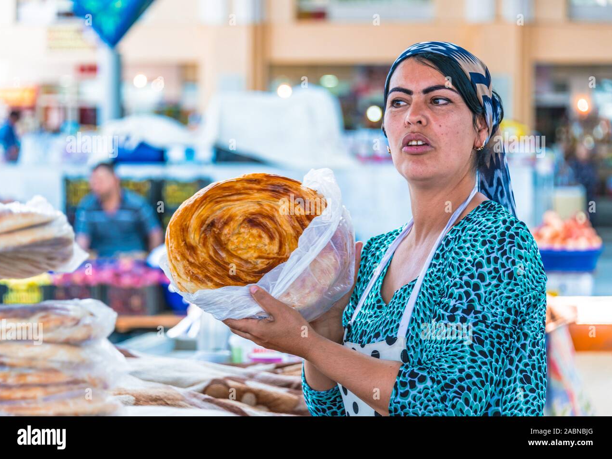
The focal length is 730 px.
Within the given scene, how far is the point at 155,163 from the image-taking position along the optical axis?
6893mm

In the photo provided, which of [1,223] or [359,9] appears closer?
[1,223]

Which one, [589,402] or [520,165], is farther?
[520,165]

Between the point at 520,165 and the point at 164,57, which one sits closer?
the point at 520,165

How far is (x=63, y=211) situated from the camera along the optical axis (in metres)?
6.42

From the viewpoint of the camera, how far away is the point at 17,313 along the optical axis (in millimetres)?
2069

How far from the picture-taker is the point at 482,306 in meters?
1.35

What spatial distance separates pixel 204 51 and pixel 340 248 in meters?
15.6

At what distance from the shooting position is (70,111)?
1780cm

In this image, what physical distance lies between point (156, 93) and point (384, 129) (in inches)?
648

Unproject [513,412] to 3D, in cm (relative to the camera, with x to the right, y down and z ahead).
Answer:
(40, 35, 141)

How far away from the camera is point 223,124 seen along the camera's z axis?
7.34 m

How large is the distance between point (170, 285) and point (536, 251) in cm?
76

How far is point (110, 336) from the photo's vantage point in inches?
186

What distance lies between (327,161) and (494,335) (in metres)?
5.94

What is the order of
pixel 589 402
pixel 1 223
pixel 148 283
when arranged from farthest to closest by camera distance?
pixel 148 283 > pixel 589 402 > pixel 1 223

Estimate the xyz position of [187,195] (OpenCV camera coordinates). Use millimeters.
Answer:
(-1041, -294, 6393)

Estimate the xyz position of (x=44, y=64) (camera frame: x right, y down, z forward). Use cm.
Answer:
(-630, -398, 1754)

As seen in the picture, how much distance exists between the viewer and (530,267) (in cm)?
138

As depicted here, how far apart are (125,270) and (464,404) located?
411 cm

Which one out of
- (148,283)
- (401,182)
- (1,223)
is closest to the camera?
(1,223)

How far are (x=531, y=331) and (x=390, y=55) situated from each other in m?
15.3

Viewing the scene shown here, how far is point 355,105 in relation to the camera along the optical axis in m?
16.5
